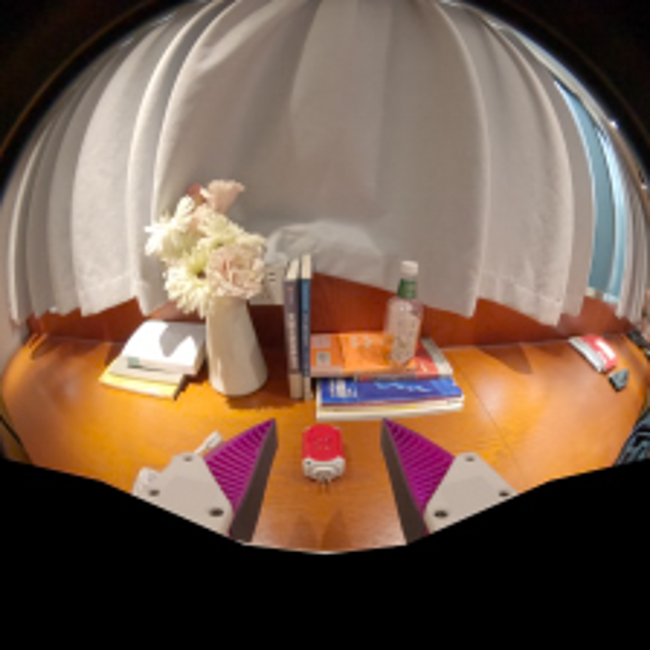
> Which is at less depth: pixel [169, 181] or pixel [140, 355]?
Pixel [169, 181].
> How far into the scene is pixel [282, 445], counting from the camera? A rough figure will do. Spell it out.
Thirty-eight centimetres.
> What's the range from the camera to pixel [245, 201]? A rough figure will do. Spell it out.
Forty-seven centimetres.
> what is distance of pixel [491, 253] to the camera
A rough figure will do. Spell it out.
Fifty centimetres.
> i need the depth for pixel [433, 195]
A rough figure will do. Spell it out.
Forty centimetres.
